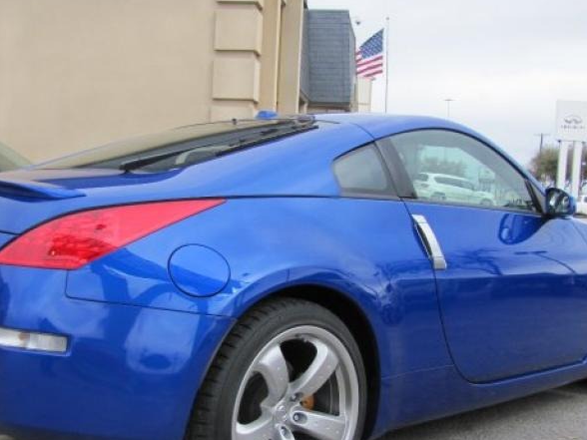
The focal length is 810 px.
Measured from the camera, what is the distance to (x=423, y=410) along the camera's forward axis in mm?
3076

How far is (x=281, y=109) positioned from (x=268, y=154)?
35.4ft

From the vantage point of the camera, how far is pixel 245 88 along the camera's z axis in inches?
402

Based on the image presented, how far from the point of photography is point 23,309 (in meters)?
2.20

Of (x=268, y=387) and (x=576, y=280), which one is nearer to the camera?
(x=268, y=387)

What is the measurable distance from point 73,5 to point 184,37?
61.0 inches

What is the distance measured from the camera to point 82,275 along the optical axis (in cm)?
224

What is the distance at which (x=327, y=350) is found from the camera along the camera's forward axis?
268cm

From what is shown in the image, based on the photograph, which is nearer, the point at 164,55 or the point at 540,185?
the point at 540,185

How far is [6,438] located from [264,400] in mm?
797

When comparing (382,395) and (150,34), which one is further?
(150,34)

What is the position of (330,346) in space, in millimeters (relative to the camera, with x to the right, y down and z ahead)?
(125, 424, 2689)

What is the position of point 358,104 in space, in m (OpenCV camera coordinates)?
(2.21, -3.93, 27.83)

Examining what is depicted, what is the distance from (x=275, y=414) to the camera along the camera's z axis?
2.58 meters

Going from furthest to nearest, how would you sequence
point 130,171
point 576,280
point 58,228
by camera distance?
point 576,280, point 130,171, point 58,228

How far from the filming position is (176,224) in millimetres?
2394

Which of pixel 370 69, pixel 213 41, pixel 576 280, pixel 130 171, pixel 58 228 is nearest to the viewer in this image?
pixel 58 228

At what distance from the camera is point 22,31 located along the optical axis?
10.6 meters

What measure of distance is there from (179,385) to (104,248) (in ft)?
1.46

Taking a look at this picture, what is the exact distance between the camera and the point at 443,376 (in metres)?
3.09

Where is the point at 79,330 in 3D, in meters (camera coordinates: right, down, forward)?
(-0.59, 0.31, 2.20)

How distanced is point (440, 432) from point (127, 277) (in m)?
1.99

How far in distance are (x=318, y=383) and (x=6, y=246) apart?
1091 mm
